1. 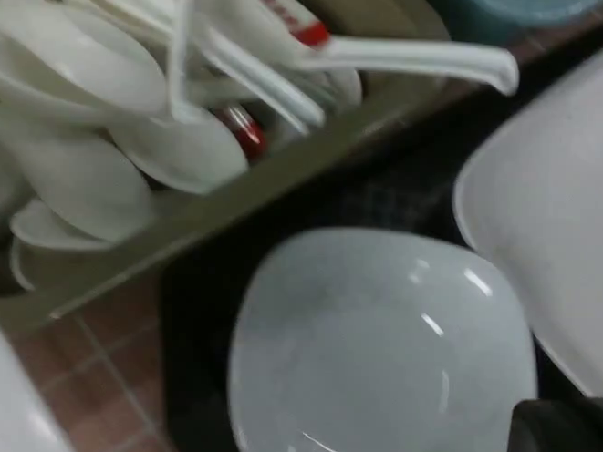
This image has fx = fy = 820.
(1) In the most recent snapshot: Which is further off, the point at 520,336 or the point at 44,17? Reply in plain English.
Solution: Of the point at 520,336 and the point at 44,17, the one sitting further away is the point at 520,336.
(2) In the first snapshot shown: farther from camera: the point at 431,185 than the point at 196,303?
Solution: Yep
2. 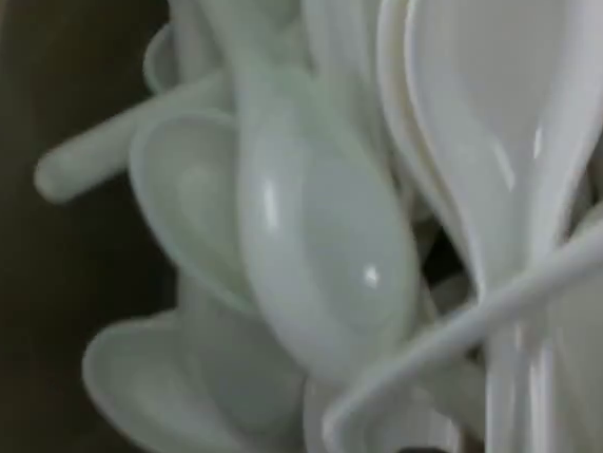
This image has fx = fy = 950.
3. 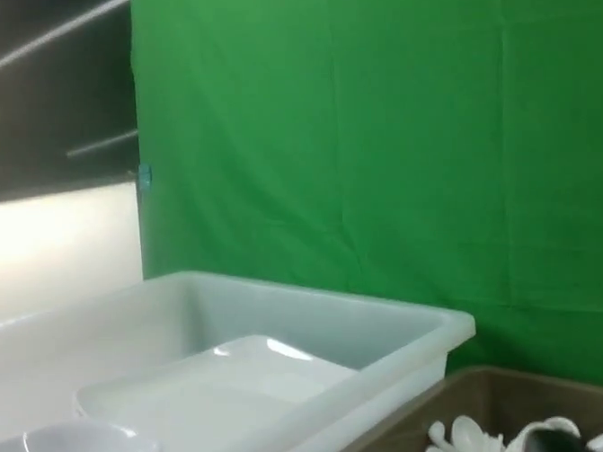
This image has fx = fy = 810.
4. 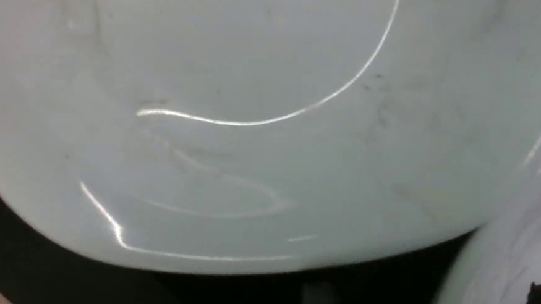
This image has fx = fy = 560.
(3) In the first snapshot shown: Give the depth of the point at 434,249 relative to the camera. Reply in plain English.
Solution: In camera coordinates, the point at 434,249 has a depth of 14.3 in.
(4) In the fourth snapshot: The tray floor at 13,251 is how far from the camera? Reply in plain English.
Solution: The camera is separated from the tray floor at 13,251 by 4.3 in.
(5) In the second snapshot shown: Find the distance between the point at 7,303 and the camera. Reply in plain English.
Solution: From the lens, the point at 7,303 is about 9.5 in away.
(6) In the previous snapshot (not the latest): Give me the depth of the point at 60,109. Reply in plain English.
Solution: The camera depth at the point at 60,109 is 83.8 in.
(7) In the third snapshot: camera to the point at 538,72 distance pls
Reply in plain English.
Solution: The z-distance from the camera to the point at 538,72 is 28.1 in.
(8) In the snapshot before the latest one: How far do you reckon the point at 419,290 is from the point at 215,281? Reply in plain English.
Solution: Measured point to point, the point at 419,290 and the point at 215,281 are 10.0 in apart.
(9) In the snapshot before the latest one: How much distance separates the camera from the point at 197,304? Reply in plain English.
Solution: The range from the camera to the point at 197,304 is 38.1 in.
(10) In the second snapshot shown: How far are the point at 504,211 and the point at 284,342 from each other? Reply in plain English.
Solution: Going straight from the point at 504,211 to the point at 284,342 covers 2.0 in.
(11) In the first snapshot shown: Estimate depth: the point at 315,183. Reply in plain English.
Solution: Seen from the camera, the point at 315,183 lies at a depth of 15.4 in.
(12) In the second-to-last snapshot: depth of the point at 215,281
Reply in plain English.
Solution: The range from the camera to the point at 215,281 is 37.4 in.
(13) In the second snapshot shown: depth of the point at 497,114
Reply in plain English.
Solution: The point at 497,114 lies at roughly 6.9 in from the camera.
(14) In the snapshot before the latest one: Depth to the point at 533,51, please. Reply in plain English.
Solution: Measured from the camera, the point at 533,51 is 28.1 in away.
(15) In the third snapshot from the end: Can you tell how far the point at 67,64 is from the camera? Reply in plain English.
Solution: From the look of it, the point at 67,64 is 9.3 in from the camera.
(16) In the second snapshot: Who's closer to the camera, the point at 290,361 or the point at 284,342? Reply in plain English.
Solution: The nearer to the camera, of the point at 290,361 and the point at 284,342, is the point at 284,342.
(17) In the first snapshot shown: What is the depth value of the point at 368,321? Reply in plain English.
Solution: The point at 368,321 sits 14.4 in from the camera.
